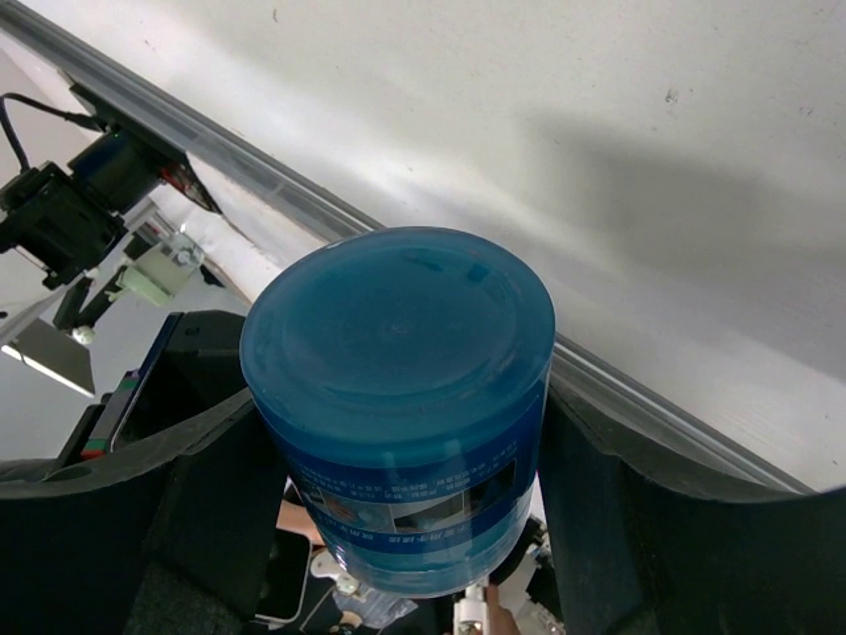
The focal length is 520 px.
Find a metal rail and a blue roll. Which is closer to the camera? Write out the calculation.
Metal rail: pixel (286, 191), depth ≈ 34.5 cm
Blue roll: pixel (398, 349), depth ≈ 10.2 cm
Comparison: 10.2 < 34.5
Answer: blue roll
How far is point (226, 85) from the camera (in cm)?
26.7
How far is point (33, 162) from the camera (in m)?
0.693
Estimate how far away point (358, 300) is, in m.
0.111
